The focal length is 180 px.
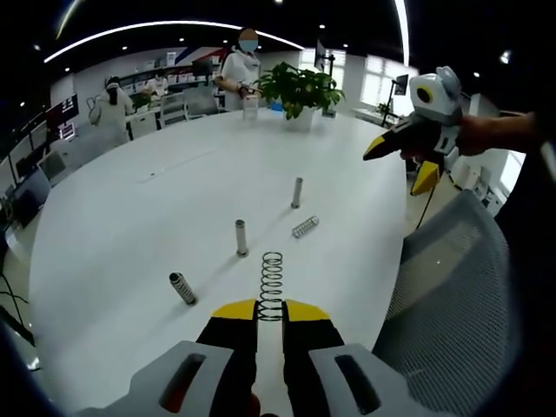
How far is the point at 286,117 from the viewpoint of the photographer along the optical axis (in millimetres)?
720

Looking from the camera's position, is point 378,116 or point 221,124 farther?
point 378,116

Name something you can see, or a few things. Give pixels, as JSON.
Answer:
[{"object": "spring", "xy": [272, 278]}]

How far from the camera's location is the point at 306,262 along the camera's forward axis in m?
0.248

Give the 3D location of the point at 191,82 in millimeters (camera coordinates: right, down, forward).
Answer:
(-2340, -3832, 3837)

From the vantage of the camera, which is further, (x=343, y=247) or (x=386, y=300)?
(x=343, y=247)

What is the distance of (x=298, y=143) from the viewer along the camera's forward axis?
633 mm

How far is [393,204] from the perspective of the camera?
0.377 metres

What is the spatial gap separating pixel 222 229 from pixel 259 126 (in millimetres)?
701

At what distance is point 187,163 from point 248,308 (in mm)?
484

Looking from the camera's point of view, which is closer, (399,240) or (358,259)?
(358,259)

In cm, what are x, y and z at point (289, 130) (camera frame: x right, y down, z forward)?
(7.5, -39.6, 77.8)

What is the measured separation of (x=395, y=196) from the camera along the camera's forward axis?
1.333 ft

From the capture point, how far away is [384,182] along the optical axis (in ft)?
1.505

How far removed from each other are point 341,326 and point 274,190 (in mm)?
283

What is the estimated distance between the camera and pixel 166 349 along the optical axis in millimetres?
137

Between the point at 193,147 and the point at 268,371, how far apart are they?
25.70 inches

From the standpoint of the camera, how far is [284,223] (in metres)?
0.306
